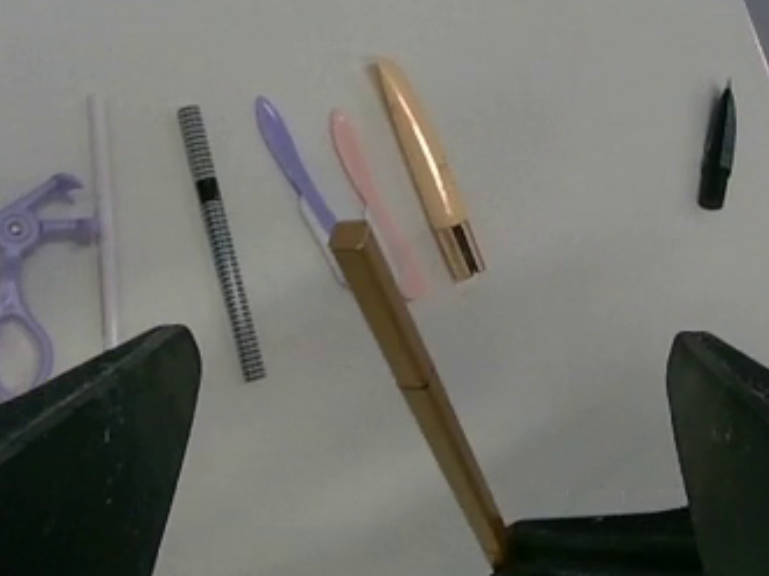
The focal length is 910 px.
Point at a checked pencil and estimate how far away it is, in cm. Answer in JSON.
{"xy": [220, 241], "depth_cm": 41.1}
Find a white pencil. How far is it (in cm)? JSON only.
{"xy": [103, 213], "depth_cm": 38.6}
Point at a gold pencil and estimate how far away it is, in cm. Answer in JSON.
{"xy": [418, 397], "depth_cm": 17.2}
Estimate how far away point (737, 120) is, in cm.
67.3
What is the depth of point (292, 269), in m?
0.43
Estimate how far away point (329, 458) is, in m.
0.43
